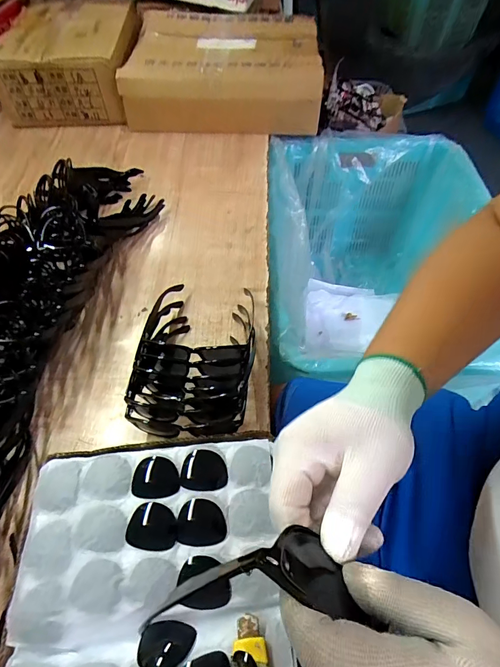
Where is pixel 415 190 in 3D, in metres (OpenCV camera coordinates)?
(0.475, -0.404, 1.102)

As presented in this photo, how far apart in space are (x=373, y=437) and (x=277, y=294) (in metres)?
0.47

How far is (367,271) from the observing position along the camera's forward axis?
4.050ft

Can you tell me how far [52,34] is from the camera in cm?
96.4

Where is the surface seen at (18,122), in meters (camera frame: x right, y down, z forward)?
(-0.543, -0.489, 0.940)

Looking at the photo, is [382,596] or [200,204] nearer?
[382,596]

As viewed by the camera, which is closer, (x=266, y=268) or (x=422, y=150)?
(x=266, y=268)

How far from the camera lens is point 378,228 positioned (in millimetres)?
1169

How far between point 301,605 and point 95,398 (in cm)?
44.6

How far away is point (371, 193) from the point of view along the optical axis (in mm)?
1083

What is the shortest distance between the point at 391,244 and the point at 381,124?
718 mm

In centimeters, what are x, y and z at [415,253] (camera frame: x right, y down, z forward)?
(52.7, -25.1, 120.9)

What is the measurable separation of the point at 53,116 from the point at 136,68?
246 millimetres

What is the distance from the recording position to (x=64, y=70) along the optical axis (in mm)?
845

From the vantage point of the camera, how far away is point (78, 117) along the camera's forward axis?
934mm

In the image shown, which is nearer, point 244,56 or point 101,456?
point 101,456

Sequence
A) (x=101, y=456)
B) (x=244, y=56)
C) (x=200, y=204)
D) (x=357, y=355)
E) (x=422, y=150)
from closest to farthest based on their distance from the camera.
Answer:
(x=101, y=456)
(x=357, y=355)
(x=200, y=204)
(x=244, y=56)
(x=422, y=150)

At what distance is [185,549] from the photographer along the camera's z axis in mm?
367

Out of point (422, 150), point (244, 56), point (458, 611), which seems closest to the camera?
point (458, 611)

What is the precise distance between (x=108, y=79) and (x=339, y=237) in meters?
0.71

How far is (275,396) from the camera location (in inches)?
21.29

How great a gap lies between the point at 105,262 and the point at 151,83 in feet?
1.42

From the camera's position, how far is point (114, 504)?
39.5 cm
